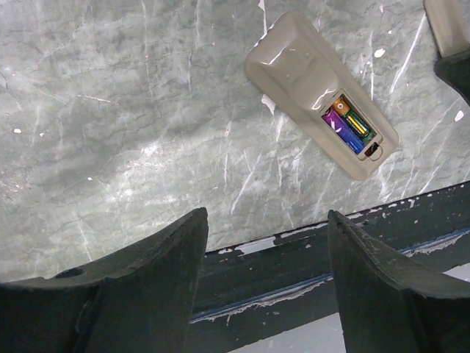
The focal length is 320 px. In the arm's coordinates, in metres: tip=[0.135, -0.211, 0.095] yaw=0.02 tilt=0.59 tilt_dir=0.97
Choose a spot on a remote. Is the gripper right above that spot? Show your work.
Remote: at (299, 73)
Going straight down, the gripper lands at: (226, 156)
Offset right in the image ≈ 0.042 m
Offset up in the image ≈ 0.057 m
Image right, in the arm's axes = (cos(yaw), sin(yaw)) = (cos(0.02), sin(0.02)) = (1.000, 0.020)
Image up, in the arm's axes = (-sin(yaw), cos(yaw)) = (-0.020, 1.000)
Move = offset right × image right + offset up × image up = 0.042 × (1.000, 0.020) + 0.057 × (-0.020, 1.000) = (0.041, 0.058) m
Goal = tip + move = (0.135, -0.211) + (0.041, 0.058) = (0.176, -0.153) m
Distance to move = √(0.041² + 0.058²) = 0.071 m
Lined up (within 0.02 m)? 0.071 ≥ 0.02, so no
